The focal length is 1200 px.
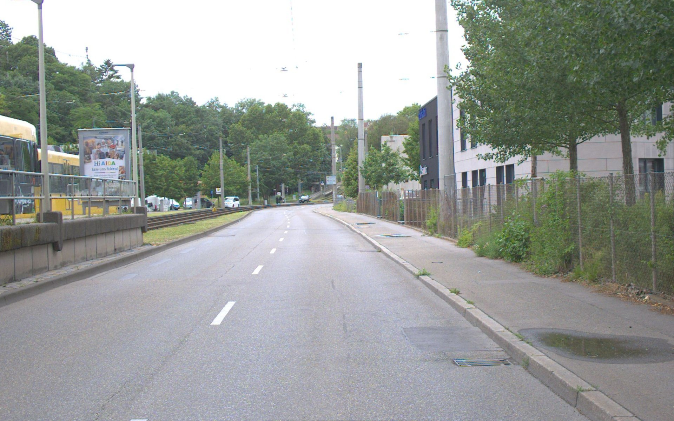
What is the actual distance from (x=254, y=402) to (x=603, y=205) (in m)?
11.0

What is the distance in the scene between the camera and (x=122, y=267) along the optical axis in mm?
25084

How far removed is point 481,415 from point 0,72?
38.4 ft

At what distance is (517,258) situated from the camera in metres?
23.8

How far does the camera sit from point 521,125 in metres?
28.1

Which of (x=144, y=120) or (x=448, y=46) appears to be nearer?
(x=144, y=120)

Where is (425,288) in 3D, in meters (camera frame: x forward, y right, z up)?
(19.61, 1.49, -1.34)

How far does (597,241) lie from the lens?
739 inches

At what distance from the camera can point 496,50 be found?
27819 mm

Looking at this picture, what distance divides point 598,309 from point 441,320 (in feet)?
6.20

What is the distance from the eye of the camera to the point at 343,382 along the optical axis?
9793mm

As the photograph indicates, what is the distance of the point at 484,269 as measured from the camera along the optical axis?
23.0 metres

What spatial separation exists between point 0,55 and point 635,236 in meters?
9.54

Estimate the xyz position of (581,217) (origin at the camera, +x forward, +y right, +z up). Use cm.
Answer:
(1973, 404, -19)

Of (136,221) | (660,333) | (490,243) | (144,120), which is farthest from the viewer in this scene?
(144,120)

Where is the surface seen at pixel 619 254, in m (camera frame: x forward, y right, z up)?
(17.55, 4.16, -0.69)

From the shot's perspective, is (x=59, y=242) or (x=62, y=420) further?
(x=59, y=242)

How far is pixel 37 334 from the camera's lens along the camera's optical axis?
1328 cm

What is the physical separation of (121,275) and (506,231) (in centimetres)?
914

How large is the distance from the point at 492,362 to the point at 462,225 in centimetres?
2572

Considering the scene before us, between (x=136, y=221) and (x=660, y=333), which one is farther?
(x=136, y=221)

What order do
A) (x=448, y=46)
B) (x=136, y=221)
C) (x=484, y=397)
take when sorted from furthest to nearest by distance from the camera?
(x=448, y=46) > (x=136, y=221) > (x=484, y=397)

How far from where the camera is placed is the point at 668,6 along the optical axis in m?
13.8
